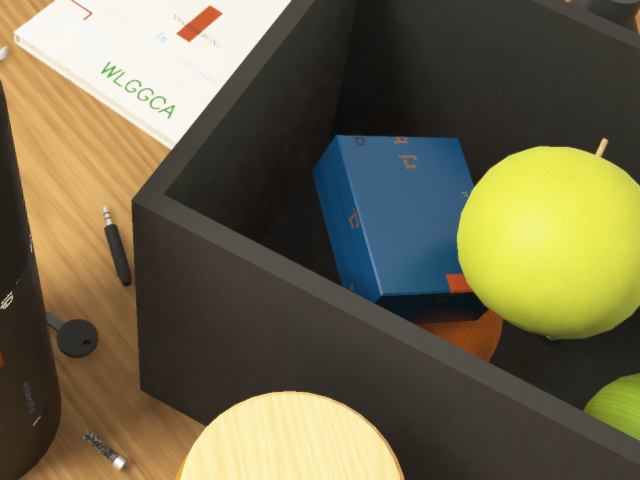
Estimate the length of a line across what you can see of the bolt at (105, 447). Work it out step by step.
Real size ≈ 2.7 cm
Opposite edges: (88, 430), (125, 468)
Apparent size = sqrt((125 - 88)^2 + (468 - 430)^2) = 53 px
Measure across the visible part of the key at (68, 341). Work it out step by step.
Real size ≈ 2.0 cm
Opposite edges: (66, 354), (74, 319)
Apparent size = sqrt((74 - 66)^2 + (354 - 319)^2) = 36 px
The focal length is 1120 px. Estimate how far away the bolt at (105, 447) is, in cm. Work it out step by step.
Depth = focal length * real size / apparent size = 1120 * 2.7 / 53 = 57.1 cm
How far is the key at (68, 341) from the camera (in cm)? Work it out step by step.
Depth = focal length * real size / apparent size = 1120 * 2.0 / 36 = 62.2 cm
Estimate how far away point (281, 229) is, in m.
0.634
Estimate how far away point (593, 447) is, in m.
0.402
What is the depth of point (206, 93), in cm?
67.2
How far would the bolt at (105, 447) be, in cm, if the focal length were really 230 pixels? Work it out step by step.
Depth = focal length * real size / apparent size = 230 * 2.7 / 53 = 11.7 cm
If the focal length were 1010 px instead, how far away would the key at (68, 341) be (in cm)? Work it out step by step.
Depth = focal length * real size / apparent size = 1010 * 2.0 / 36 = 56.1 cm
